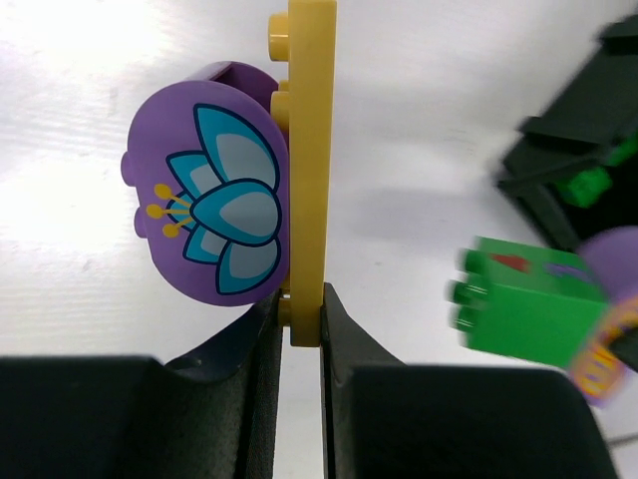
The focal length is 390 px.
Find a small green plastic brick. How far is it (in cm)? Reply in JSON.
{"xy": [530, 301], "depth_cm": 12.5}
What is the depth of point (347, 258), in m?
0.303
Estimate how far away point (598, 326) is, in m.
0.128
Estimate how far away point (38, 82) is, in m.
0.200
